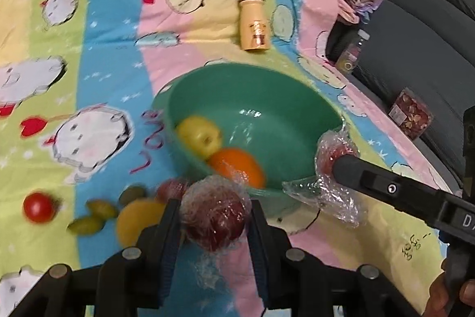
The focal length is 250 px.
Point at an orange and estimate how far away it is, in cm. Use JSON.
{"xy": [232, 163], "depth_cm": 23.1}
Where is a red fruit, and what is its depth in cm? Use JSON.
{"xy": [38, 207], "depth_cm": 17.9}
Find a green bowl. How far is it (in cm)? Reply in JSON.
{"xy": [264, 112], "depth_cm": 35.5}
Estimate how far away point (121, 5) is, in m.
0.438
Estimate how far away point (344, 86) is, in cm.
60.0
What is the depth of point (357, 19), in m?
0.625
